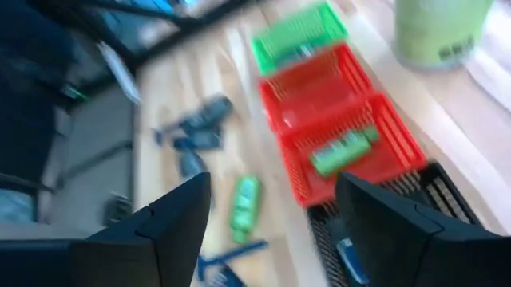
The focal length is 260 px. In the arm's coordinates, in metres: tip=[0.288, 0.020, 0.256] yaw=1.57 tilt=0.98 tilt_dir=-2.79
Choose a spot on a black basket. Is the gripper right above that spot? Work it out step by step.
Black basket: pixel (426, 186)
Where the gripper would land: (363, 258)
Gap right in the picture: about 0.087 m
Gap up in the picture: about 0.072 m
Picture right, in the arm's axes = (cos(yaw), sin(yaw)) = (cos(1.57), sin(1.57)) = (0.001, 1.000)
Picture up, in the arm's axes = (-sin(yaw), cos(yaw)) = (-1.000, 0.001)
Move = gap right * picture right + gap up * picture up = 0.087 * (0.001, 1.000) + 0.072 * (-1.000, 0.001) = (-0.072, 0.087) m
Target = tip + move = (0.288, 0.020) + (-0.072, 0.087) = (0.216, 0.107) m
Distance to move = sqrt((-0.072)^2 + 0.087^2) = 0.113 m
Lined up (within 0.02 m)? 0.113 >= 0.02, so no
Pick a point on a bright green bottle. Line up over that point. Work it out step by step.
Bright green bottle: pixel (247, 192)
Where the gripper would land: (363, 258)
Gap right in the picture: about -0.143 m
Gap up in the picture: about 0.096 m
Picture right, in the arm's axes = (cos(yaw), sin(yaw)) = (cos(1.57), sin(1.57)) = (0.001, 1.000)
Picture up, in the arm's axes = (-sin(yaw), cos(yaw)) = (-1.000, 0.001)
Move = gap right * picture right + gap up * picture up = -0.143 * (0.001, 1.000) + 0.096 * (-1.000, 0.001) = (-0.096, -0.143) m
Target = tip + move = (0.288, 0.020) + (-0.096, -0.143) = (0.192, -0.123) m
Distance to move = sqrt((-0.096)^2 + (-0.143)^2) = 0.172 m
Lined up already (within 0.02 m)? 0.172 >= 0.02, so no
